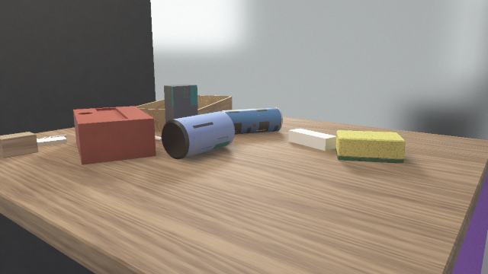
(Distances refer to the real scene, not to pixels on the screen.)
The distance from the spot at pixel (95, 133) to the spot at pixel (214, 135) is 188 mm.
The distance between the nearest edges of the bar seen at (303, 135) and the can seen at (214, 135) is 120 mm.
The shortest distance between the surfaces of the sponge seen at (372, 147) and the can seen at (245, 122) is 171 mm.
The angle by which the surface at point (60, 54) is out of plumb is 0 deg.
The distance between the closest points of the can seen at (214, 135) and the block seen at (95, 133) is 11 mm.
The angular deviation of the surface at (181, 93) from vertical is 0 deg.
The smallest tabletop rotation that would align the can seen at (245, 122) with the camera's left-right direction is 19 deg.
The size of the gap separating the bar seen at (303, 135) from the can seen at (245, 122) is 66 mm.
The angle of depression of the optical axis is 12 deg.
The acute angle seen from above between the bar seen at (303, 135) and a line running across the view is 53 deg.
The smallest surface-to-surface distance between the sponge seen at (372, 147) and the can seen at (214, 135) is 181 mm.
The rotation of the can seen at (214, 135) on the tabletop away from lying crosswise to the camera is 52 deg.
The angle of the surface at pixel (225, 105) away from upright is 0 deg.
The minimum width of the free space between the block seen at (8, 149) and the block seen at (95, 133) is 63 mm.
